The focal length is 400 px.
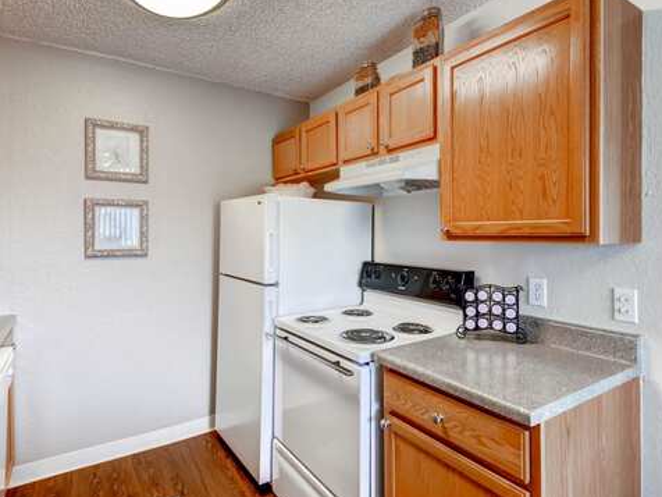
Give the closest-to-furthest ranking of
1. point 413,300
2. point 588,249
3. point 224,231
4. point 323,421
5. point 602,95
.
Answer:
point 602,95 → point 588,249 → point 323,421 → point 413,300 → point 224,231

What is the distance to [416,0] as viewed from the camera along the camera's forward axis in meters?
1.75

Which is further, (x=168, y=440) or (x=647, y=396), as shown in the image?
(x=168, y=440)

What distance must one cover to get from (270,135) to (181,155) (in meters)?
0.67

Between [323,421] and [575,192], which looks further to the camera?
[323,421]

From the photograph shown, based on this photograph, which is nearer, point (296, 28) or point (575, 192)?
point (575, 192)

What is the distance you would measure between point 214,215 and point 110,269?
700 mm

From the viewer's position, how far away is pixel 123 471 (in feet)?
7.74

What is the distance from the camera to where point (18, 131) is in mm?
2207

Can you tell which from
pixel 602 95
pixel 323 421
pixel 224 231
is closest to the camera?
pixel 602 95

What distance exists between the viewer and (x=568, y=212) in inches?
46.7

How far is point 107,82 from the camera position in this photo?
241cm

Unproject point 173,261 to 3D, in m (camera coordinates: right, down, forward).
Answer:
(-1.01, 0.08, 2.63)

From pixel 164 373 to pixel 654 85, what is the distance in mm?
2855

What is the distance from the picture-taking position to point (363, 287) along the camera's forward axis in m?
2.48

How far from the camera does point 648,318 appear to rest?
1.28m

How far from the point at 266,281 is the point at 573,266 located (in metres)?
1.43

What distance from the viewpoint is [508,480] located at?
1.04 metres

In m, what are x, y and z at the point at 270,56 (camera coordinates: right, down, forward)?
(-0.35, -1.13, 2.34)

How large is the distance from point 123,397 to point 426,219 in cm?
209

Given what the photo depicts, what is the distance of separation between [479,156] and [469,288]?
592mm

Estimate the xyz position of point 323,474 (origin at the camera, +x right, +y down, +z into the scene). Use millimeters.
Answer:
(-27, 953, 1723)

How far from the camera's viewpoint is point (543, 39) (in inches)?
48.2
